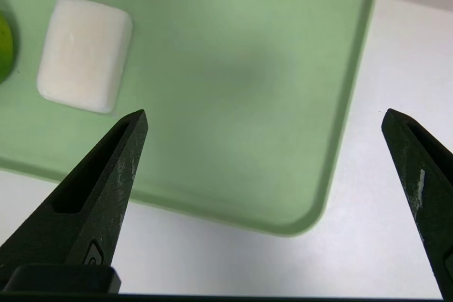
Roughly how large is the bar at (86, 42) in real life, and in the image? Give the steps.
True size ≈ 8.6 cm
Edge pixels: (71, 106), (97, 2)
Size in the image = √((97 − 71)² + (106 − 2)²) = 107 px
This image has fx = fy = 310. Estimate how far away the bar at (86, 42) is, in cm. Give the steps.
Depth = focal length × true size / size in the image = 310 × 8.6 / 107 = 24.9 cm
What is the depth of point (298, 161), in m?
0.273
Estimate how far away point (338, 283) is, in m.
0.276
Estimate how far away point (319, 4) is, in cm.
26.9
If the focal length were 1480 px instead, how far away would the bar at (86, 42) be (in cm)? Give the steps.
Depth = focal length × true size / size in the image = 1480 × 8.6 / 107 = 119.0 cm
